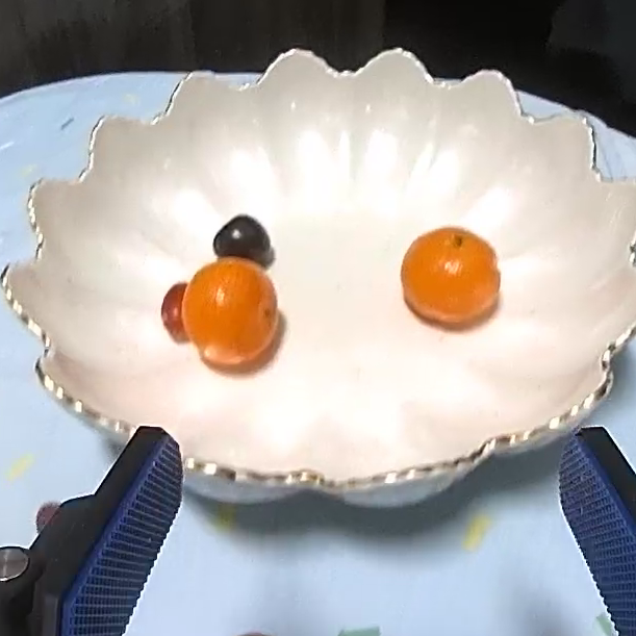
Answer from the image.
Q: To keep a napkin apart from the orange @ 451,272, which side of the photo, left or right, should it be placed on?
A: Left
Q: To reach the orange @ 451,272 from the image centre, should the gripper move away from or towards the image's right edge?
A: Towards
